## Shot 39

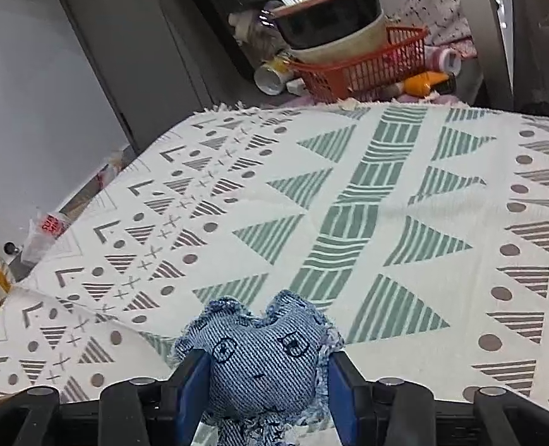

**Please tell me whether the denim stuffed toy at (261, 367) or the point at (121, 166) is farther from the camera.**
The point at (121, 166)

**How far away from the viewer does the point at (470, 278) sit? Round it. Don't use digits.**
Thirty-five centimetres

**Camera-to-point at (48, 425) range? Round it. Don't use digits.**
Seven centimetres

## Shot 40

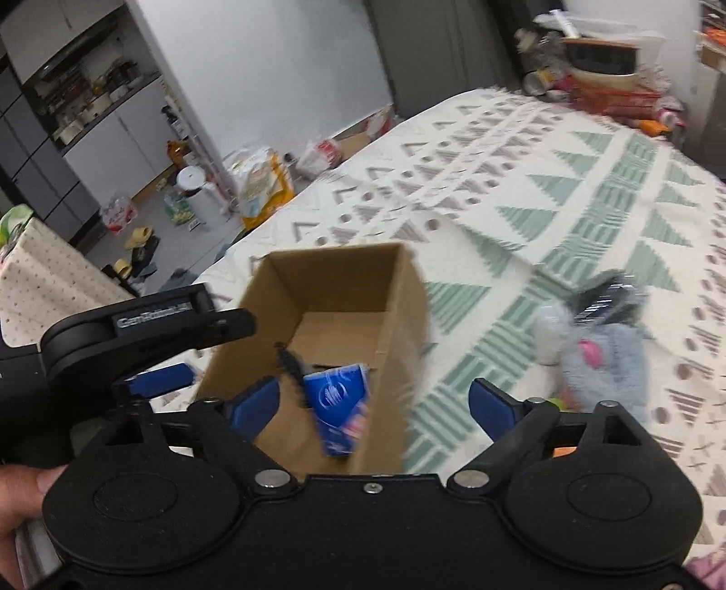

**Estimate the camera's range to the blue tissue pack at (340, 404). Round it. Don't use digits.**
Twenty-five centimetres

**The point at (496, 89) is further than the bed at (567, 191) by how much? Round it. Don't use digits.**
Twenty-four centimetres

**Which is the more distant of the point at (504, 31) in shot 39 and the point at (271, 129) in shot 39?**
The point at (504, 31) in shot 39

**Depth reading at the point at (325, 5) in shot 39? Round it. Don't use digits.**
Fifty-eight centimetres

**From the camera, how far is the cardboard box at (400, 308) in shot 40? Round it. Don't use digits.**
Twenty-four centimetres

